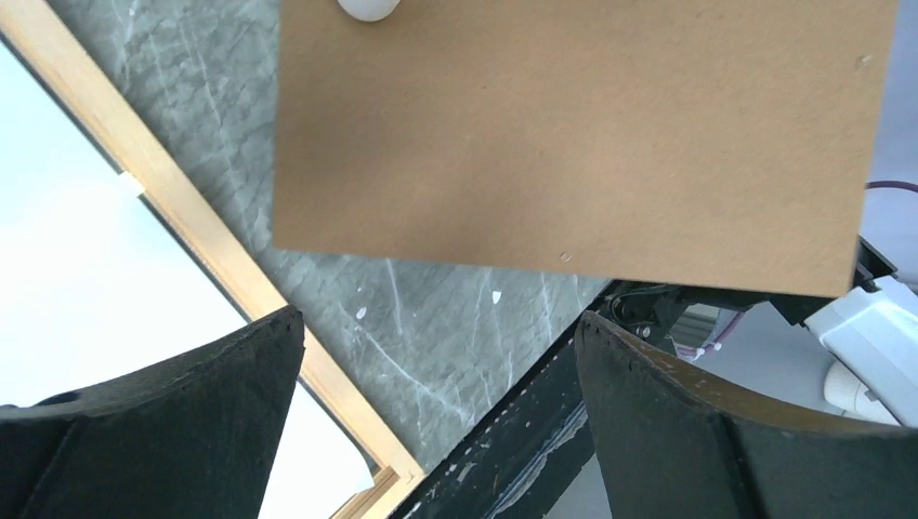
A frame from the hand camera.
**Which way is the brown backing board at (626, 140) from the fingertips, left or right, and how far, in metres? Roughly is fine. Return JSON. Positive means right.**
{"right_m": 0.09}

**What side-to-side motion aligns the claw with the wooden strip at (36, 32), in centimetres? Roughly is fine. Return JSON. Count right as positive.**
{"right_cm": -17}

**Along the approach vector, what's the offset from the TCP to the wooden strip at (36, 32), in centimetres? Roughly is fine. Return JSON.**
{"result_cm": 11}

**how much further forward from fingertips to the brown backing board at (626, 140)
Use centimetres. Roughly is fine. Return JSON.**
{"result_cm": 11}

